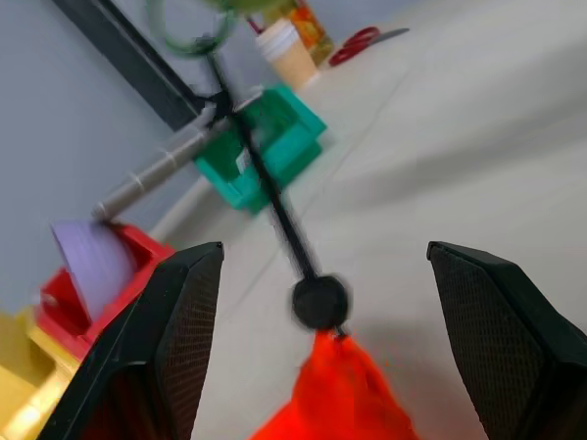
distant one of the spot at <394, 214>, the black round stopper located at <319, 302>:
the spot at <394, 214>
